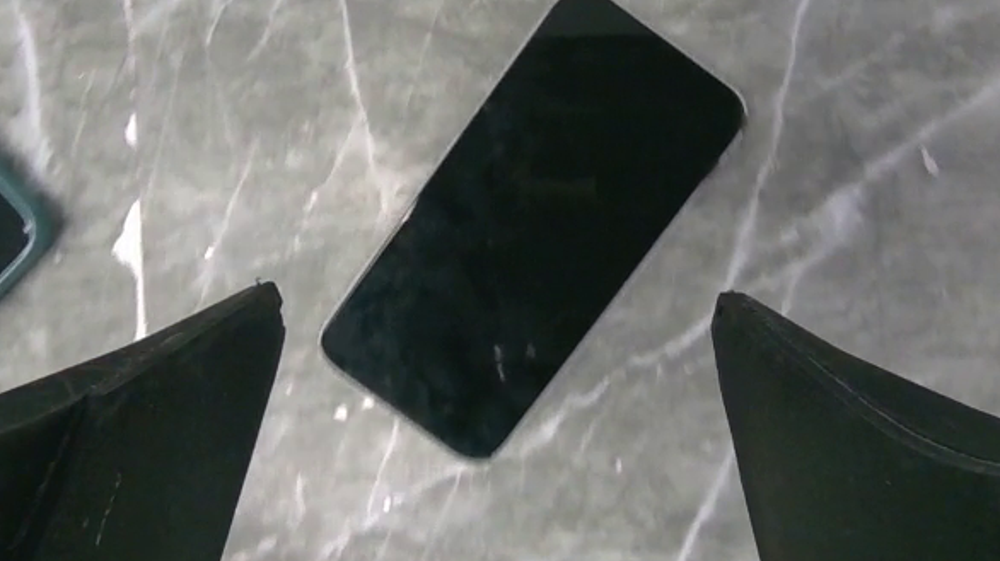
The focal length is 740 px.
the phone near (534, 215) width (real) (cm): 7.0
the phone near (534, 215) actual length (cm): 14.8
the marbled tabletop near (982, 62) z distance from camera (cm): 22.7
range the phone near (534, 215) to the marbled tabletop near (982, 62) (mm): 146
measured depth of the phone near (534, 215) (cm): 23.6
